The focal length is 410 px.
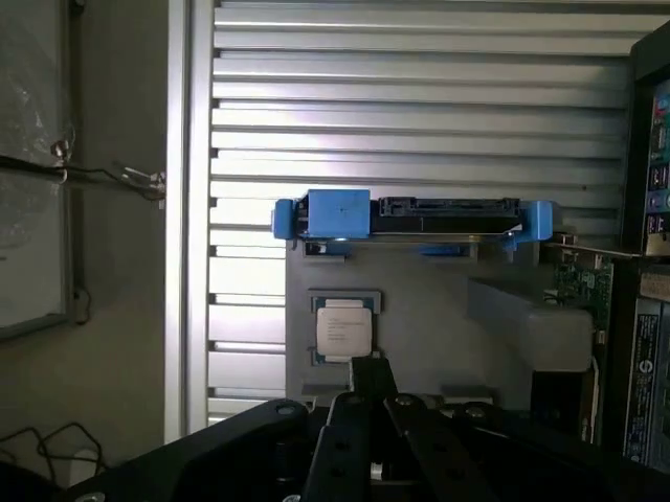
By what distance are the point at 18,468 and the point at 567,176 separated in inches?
64.08

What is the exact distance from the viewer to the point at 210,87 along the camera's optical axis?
33.2 centimetres

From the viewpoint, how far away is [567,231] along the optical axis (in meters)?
0.283

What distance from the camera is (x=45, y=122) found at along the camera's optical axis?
1.029 metres

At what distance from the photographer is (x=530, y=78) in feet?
1.058

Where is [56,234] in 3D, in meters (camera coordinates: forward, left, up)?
(1.078, 0.735, 0.056)

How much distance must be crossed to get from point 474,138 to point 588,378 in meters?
0.191

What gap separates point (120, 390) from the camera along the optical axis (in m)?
1.198

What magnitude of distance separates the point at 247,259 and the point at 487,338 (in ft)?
0.665

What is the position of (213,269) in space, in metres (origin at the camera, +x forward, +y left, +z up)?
(0.340, 0.100, -0.011)

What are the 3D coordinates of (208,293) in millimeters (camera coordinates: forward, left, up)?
(341, 104, -31)

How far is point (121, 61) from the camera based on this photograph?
44.45 inches

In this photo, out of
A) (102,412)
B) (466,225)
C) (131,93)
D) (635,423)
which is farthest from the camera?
(102,412)

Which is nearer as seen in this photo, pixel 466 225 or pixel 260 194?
pixel 466 225

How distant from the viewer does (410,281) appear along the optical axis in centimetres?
32.7

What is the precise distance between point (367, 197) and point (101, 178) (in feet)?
1.695

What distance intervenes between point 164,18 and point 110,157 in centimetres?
41.1

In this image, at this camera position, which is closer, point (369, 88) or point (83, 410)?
point (369, 88)

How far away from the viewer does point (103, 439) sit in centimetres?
121.5

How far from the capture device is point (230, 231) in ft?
1.109

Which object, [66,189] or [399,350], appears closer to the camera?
[399,350]

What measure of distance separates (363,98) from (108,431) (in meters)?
1.297

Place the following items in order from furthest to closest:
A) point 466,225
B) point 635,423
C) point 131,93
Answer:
1. point 131,93
2. point 635,423
3. point 466,225
